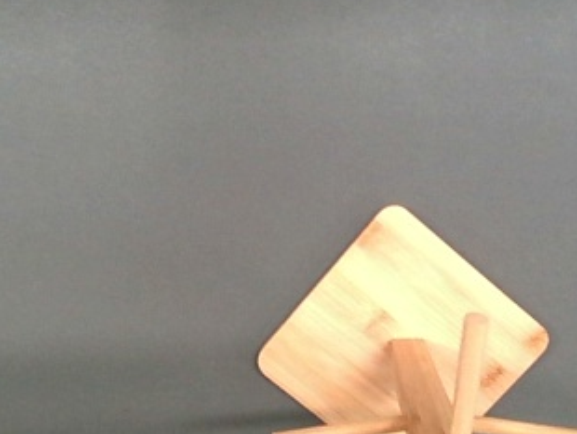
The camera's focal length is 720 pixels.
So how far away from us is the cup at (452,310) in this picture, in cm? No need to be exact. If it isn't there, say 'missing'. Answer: missing
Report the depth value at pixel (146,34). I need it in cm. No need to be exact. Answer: 52cm
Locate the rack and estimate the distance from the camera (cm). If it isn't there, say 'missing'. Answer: (415,403), 40cm
